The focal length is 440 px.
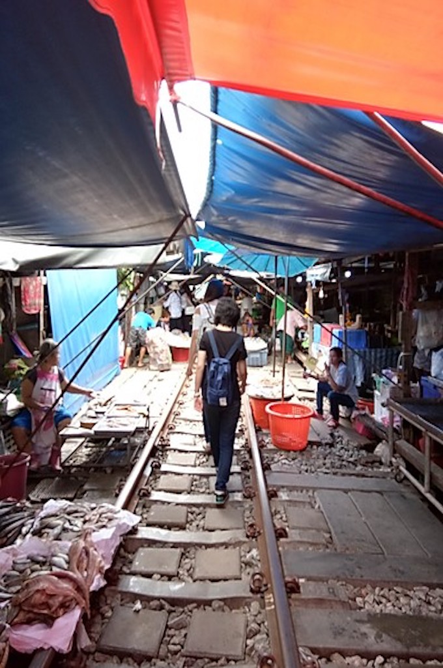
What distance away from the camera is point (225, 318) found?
4758 millimetres

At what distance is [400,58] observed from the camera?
1.45 meters

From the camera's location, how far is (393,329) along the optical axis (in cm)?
904

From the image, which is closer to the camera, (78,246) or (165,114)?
(165,114)

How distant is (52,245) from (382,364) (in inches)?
258

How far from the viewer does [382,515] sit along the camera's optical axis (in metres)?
4.42

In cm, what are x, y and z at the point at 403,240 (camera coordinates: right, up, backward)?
(204, 105, -496)

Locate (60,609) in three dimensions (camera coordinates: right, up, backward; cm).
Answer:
(-98, -168, -271)

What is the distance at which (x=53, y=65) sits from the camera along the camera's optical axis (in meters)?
1.38

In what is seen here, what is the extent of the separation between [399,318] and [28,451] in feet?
17.7

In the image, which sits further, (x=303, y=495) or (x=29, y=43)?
(x=303, y=495)

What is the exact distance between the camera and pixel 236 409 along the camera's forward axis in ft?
15.7

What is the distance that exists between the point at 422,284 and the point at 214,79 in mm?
6418

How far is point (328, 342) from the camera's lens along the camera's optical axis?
11547mm

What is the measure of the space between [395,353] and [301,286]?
30.6 ft

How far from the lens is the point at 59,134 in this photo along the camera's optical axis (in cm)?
196

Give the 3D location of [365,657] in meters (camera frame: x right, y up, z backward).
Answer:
(0.86, -1.94, -2.65)

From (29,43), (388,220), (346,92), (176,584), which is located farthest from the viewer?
(388,220)

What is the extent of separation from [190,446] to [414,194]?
184 inches

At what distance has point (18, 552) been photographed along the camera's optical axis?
334 cm

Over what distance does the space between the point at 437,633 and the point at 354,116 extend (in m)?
3.16

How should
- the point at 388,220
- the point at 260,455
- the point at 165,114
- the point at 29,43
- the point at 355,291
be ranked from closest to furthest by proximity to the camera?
1. the point at 29,43
2. the point at 165,114
3. the point at 388,220
4. the point at 260,455
5. the point at 355,291

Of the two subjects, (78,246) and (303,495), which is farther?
(78,246)
